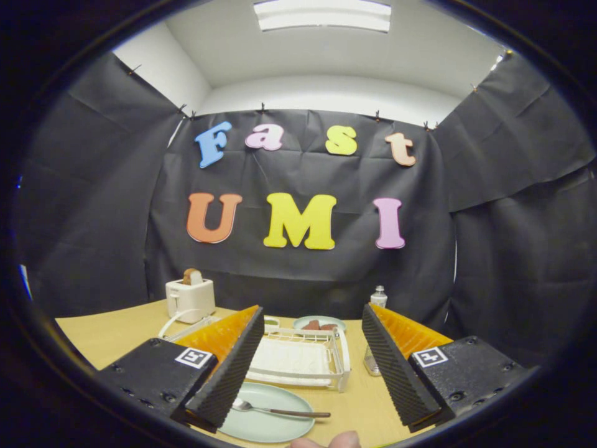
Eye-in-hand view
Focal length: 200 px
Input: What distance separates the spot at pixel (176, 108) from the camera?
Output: 0.998 metres.
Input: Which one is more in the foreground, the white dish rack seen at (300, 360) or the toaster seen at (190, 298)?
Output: The white dish rack.
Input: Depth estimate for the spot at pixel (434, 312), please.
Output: 0.825 metres.
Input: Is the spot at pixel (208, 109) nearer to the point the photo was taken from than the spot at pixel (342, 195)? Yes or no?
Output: No.
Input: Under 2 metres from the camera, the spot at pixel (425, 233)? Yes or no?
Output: Yes.
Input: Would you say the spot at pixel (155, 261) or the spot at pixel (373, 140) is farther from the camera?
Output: The spot at pixel (373, 140).
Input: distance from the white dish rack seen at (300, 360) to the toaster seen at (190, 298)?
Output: 0.435 metres.
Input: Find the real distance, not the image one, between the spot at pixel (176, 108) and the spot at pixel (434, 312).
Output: 2.273 metres.
